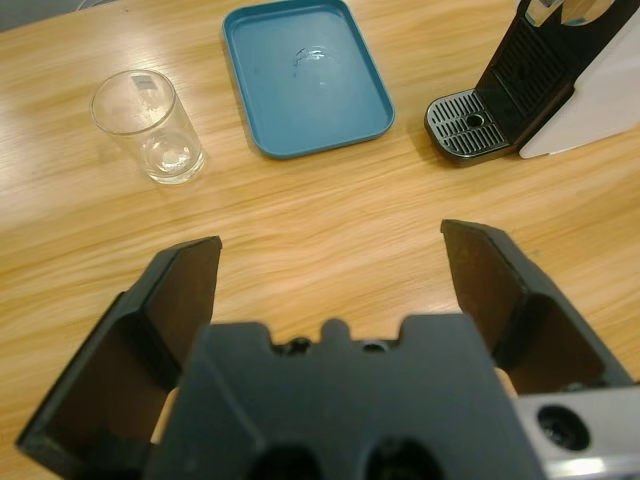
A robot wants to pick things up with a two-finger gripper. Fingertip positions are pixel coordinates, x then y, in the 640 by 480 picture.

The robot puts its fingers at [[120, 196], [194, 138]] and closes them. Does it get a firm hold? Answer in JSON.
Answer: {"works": false, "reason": "slips"}

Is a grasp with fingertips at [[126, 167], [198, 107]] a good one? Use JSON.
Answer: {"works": true}

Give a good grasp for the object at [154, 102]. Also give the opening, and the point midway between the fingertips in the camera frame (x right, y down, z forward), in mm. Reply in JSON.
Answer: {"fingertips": [[105, 149], [191, 101]], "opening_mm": 90, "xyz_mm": [-167, -127, 279]}

